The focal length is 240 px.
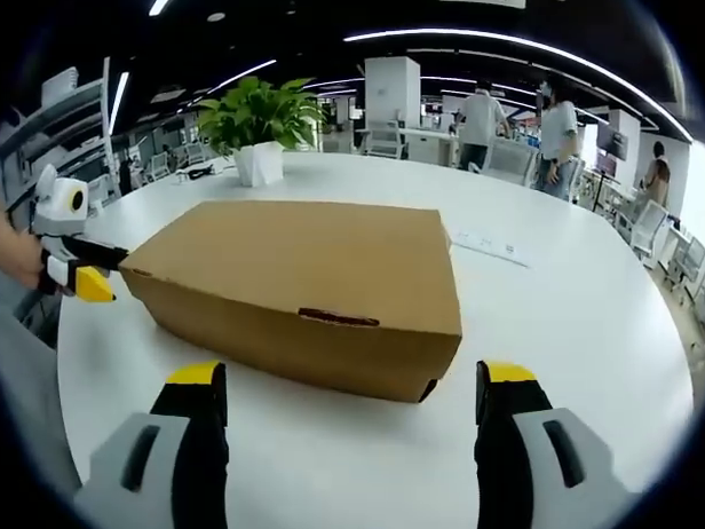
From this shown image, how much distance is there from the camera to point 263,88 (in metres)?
0.490

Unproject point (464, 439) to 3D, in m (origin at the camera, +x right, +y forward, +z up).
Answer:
(0.082, 0.128, -0.128)

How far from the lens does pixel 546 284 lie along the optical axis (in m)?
0.260

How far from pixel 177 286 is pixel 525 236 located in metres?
0.521

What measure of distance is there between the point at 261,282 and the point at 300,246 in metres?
0.043

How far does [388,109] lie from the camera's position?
452.5 cm

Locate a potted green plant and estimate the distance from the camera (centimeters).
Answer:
[258,126], 53.3 centimeters

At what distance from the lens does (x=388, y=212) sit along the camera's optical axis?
215mm

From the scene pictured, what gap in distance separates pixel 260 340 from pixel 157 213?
70.3 centimetres

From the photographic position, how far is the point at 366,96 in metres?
4.561

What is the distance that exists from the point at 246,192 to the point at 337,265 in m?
0.575

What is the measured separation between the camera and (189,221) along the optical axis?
225mm

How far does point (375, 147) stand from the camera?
3.060 meters

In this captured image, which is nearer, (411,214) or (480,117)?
(411,214)

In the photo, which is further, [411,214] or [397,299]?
[411,214]

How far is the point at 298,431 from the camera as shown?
14.2 cm

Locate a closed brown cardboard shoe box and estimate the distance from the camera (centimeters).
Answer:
(303,286), 13.3 centimeters

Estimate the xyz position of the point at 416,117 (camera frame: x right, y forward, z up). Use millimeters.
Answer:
(1462, 4642, 3351)

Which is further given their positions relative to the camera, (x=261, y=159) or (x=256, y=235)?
(x=261, y=159)

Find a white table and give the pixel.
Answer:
(579, 331)
